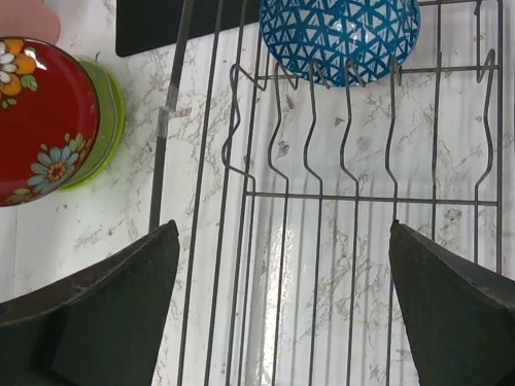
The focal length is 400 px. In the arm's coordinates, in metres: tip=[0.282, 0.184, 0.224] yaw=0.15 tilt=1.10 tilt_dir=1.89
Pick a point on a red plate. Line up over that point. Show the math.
Red plate: pixel (28, 97)
Going straight down, the gripper lands at: (362, 250)
Gap right in the image ≈ -0.289 m
Gap up in the image ≈ 0.141 m
Image right, in the arm's axes = (cos(yaw), sin(yaw)) = (cos(0.15), sin(0.15)) = (0.989, 0.149)
Image up, in the arm's axes = (-sin(yaw), cos(yaw)) = (-0.149, 0.989)
Move = gap right * image right + gap up * image up = -0.289 * (0.989, 0.149) + 0.141 * (-0.149, 0.989) = (-0.307, 0.096) m
Target = tip + move = (0.282, 0.184) + (-0.307, 0.096) = (-0.025, 0.280) m
Length of the move = sqrt((-0.307)^2 + 0.096^2) = 0.322 m
Lined up before the move (within 0.02 m)? 0.322 >= 0.02, so no
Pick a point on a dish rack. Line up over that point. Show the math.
Dish rack: pixel (312, 166)
Going straight down, the gripper lands at: (362, 250)
Gap right in the image ≈ -0.042 m
Gap up in the image ≈ 0.076 m
Image right, in the arm's axes = (cos(yaw), sin(yaw)) = (cos(0.15), sin(0.15)) = (0.989, 0.149)
Image up, in the arm's axes = (-sin(yaw), cos(yaw)) = (-0.149, 0.989)
Move = gap right * image right + gap up * image up = -0.042 * (0.989, 0.149) + 0.076 * (-0.149, 0.989) = (-0.053, 0.069) m
Target = tip + move = (0.282, 0.184) + (-0.053, 0.069) = (0.229, 0.253) m
Length of the move = sqrt((-0.053)^2 + 0.069^2) = 0.087 m
Lined up before the move (within 0.02 m)? 0.087 >= 0.02, so no
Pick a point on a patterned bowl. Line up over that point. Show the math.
Patterned bowl: pixel (339, 4)
Going straight down, the gripper lands at: (362, 250)
Gap right in the image ≈ -0.003 m
Gap up in the image ≈ 0.198 m
Image right, in the arm's axes = (cos(yaw), sin(yaw)) = (cos(0.15), sin(0.15)) = (0.989, 0.149)
Image up, in the arm's axes = (-sin(yaw), cos(yaw)) = (-0.149, 0.989)
Move = gap right * image right + gap up * image up = -0.003 * (0.989, 0.149) + 0.198 * (-0.149, 0.989) = (-0.032, 0.195) m
Target = tip + move = (0.282, 0.184) + (-0.032, 0.195) = (0.250, 0.379) m
Length of the move = sqrt((-0.032)^2 + 0.195^2) = 0.198 m
Lined up before the move (within 0.02 m)? 0.198 >= 0.02, so no
